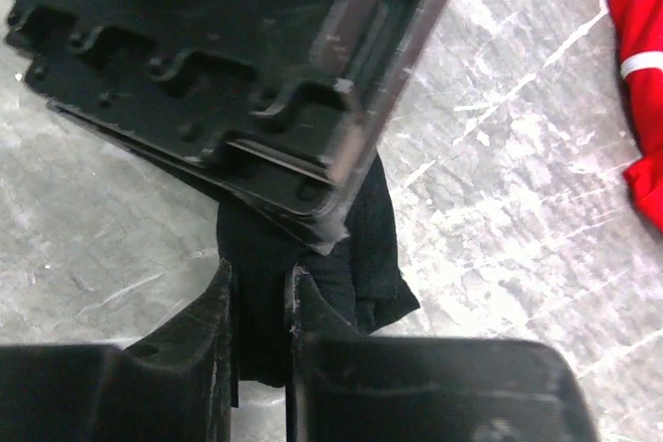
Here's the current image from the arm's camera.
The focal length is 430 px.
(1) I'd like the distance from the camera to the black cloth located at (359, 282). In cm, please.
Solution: Depth: 17.8 cm.
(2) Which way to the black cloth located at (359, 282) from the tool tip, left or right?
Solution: Right, as far as I can tell.
